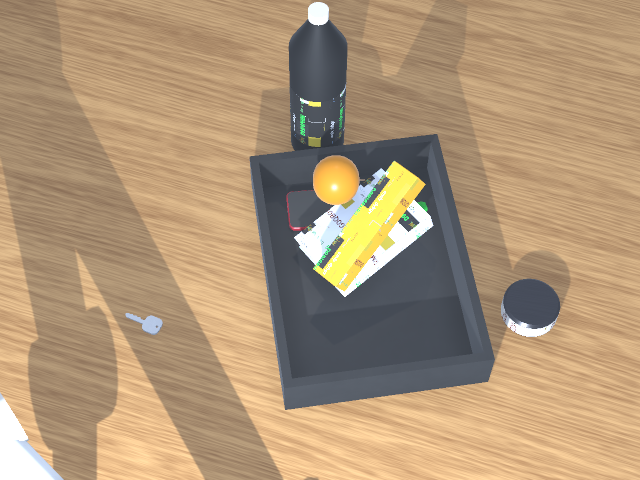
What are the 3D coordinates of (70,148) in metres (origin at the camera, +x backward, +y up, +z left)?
(-1.929, 0.151, 0.411)

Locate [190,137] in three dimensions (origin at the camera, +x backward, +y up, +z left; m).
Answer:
(-1.942, 0.170, 0.215)

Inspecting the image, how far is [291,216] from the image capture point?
1.848 meters

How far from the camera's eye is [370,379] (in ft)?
5.387

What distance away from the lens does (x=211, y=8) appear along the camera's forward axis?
2.093 m

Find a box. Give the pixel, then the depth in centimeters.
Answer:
(369, 226), 170.3 centimeters

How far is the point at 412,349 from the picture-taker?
1736 millimetres

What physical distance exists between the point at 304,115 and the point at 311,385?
441 millimetres

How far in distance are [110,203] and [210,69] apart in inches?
12.36

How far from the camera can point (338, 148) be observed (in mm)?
1840

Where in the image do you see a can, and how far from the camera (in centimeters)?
[530, 307], 173.8 centimeters

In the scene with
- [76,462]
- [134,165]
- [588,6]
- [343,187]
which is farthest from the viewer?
[588,6]

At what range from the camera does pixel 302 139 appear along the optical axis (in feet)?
6.167

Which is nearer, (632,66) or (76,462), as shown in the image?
(76,462)

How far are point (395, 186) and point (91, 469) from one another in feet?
1.935

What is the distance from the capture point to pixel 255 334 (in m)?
1.751

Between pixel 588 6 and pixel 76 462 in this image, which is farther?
pixel 588 6

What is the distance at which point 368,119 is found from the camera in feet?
6.444

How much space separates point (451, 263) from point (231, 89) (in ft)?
1.631
